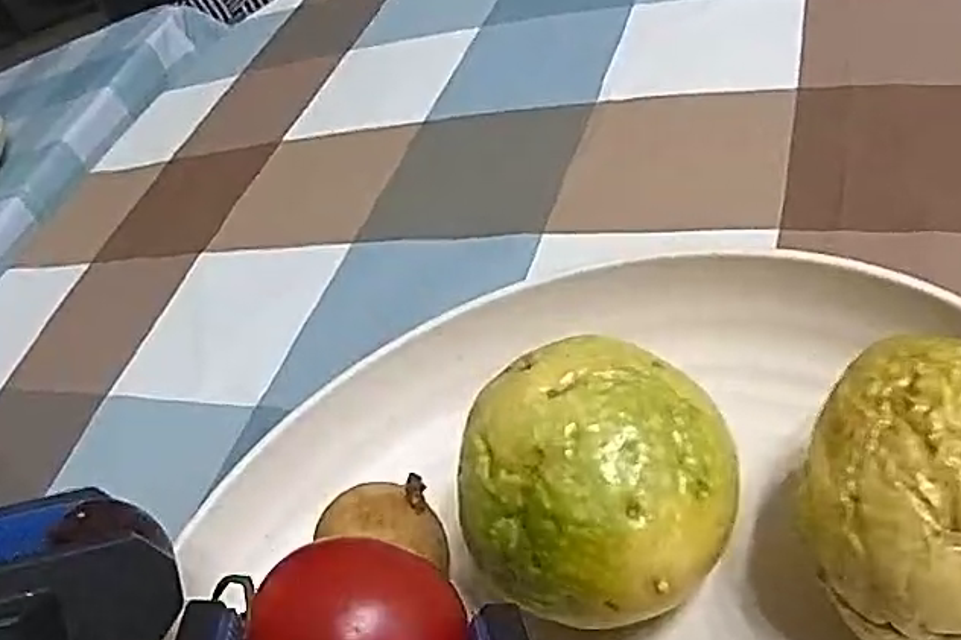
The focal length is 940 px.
Q: Does nudging the green-yellow fruit at (598, 462) on its right side, as the camera sees it, move it closer or farther, relative to the red tomato at (353, 628)?
A: Closer.
Q: To stop the green-yellow fruit at (598, 462) from being pushed sideways into the red tomato at (353, 628), which side of the green-yellow fruit at (598, 462) should a stopper go on, right or left, as the camera sees it?
A: Left.
